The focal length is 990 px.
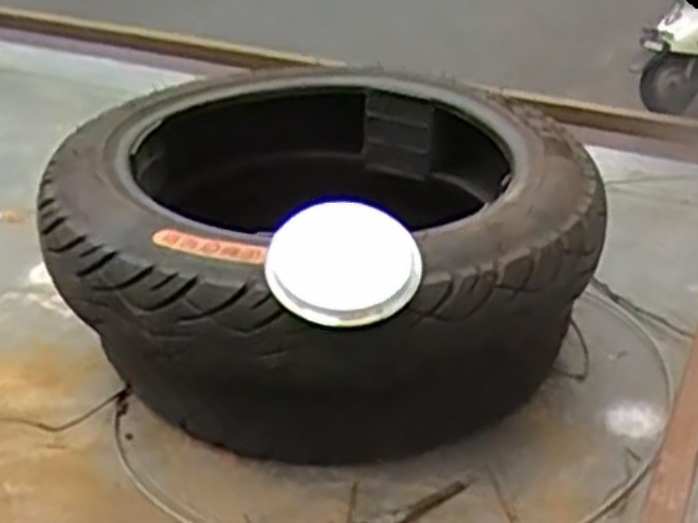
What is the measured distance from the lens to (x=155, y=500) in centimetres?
59.1

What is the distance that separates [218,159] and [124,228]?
0.705 feet

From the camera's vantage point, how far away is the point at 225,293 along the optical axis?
509 millimetres

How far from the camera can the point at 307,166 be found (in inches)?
30.81

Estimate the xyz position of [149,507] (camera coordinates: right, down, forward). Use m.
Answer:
(-0.117, 0.145, 0.584)

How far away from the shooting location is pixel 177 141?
0.71 m

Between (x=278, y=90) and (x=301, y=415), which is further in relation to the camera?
(x=278, y=90)

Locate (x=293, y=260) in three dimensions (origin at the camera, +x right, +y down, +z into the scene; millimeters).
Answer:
(-29, 0, 515)

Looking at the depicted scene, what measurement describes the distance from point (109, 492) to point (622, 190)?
585 millimetres

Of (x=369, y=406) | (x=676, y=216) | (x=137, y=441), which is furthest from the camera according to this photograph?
(x=676, y=216)

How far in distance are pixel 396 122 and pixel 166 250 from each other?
0.933 feet

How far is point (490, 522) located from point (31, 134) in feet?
2.25

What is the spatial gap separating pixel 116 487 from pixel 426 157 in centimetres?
34.0

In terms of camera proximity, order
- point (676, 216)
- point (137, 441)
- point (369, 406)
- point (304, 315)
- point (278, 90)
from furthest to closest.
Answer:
point (676, 216) > point (278, 90) > point (137, 441) > point (369, 406) > point (304, 315)

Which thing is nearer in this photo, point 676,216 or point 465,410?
point 465,410

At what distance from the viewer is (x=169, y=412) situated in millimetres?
610

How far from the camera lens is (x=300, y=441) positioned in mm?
613

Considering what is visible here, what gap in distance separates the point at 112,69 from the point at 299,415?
0.62 meters

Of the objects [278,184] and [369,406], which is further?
[278,184]

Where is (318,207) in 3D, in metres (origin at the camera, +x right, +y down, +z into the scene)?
(-0.016, -0.028, 0.518)

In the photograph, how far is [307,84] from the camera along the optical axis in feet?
2.48

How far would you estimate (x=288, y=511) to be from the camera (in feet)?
1.91

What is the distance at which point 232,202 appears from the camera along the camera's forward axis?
29.73 inches
